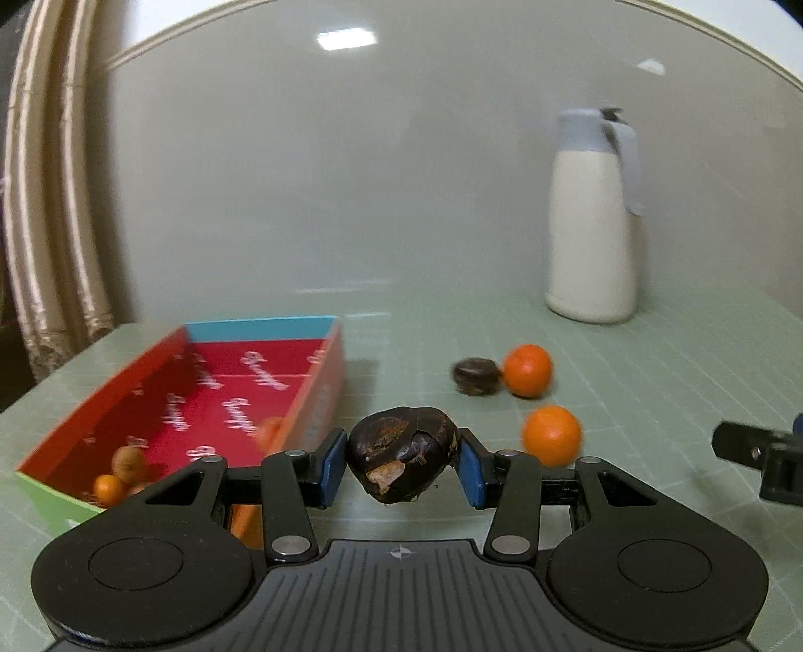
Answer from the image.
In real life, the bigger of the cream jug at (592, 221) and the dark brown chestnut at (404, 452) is the cream jug.
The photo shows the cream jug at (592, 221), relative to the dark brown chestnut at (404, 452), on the right.
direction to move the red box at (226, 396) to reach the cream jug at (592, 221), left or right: right
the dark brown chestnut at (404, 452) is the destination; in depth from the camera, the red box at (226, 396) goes closer
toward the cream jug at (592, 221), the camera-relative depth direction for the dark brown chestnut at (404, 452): farther
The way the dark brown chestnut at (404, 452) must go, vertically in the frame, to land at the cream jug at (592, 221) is up.
